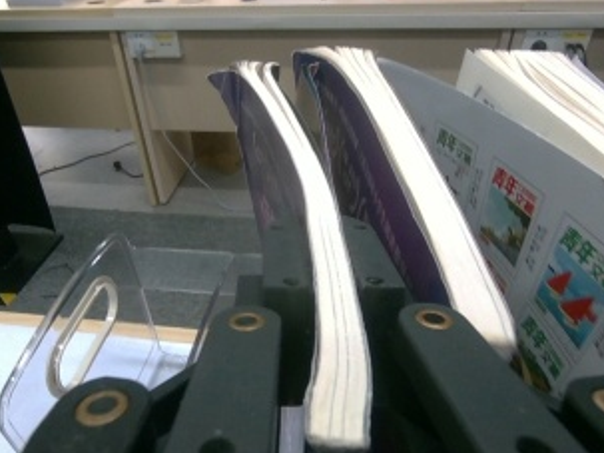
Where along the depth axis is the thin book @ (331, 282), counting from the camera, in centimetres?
7.8cm
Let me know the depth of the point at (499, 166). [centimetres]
14.5cm
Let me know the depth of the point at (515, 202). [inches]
5.6in
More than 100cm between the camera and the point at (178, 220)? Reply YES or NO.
YES
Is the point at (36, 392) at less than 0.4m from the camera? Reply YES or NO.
YES
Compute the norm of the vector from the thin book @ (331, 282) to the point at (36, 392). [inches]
8.4in
